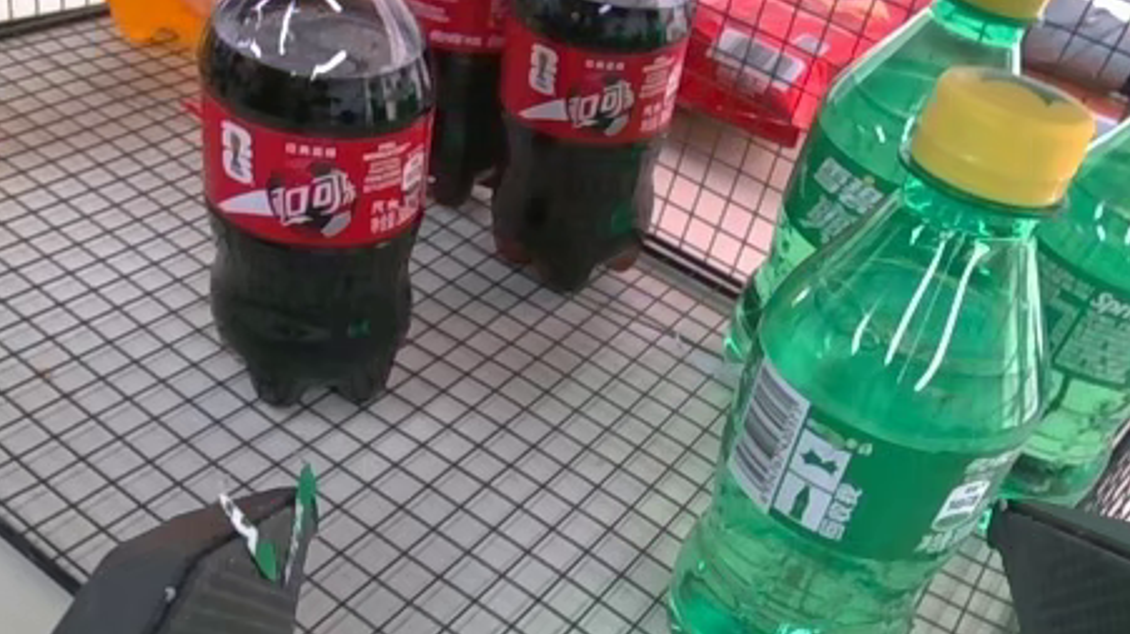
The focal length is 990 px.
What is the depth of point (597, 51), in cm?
30.8
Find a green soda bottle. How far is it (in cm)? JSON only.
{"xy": [873, 394], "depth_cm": 19.3}
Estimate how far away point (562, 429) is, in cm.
34.1
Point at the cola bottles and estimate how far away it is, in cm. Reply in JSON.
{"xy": [309, 169], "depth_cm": 25.4}
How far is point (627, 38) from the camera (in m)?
0.308
